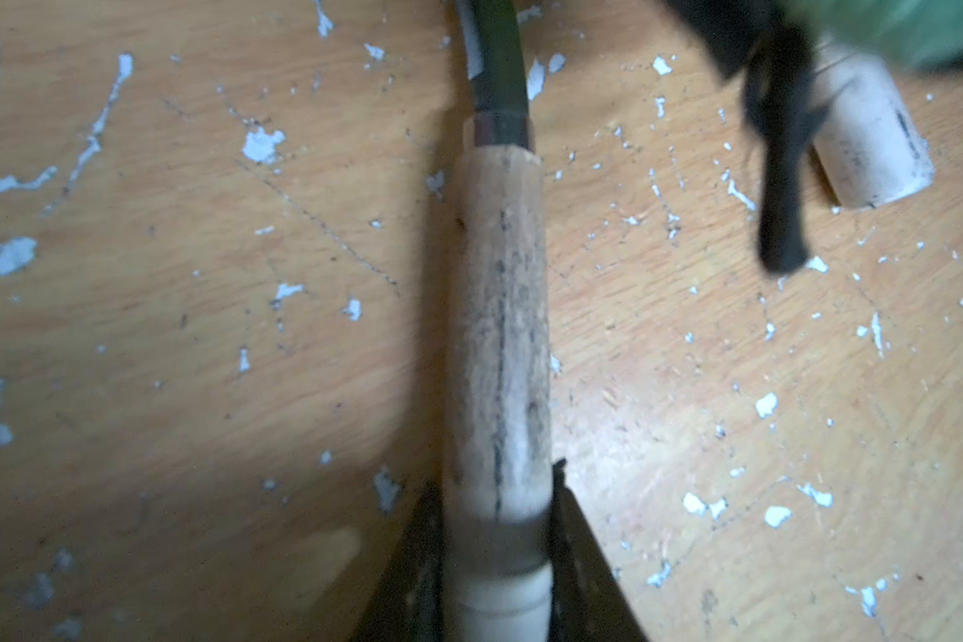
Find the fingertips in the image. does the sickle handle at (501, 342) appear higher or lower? In the image, the sickle handle at (501, 342) appears higher than the fingertips.
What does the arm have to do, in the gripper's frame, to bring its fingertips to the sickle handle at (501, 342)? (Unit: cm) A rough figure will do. The displacement from the fingertips to the sickle handle at (501, 342) in the end-effector frame is 0 cm right, 4 cm up and 1 cm forward.
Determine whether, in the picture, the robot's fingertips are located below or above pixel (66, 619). In the picture, the robot's fingertips are above pixel (66, 619).
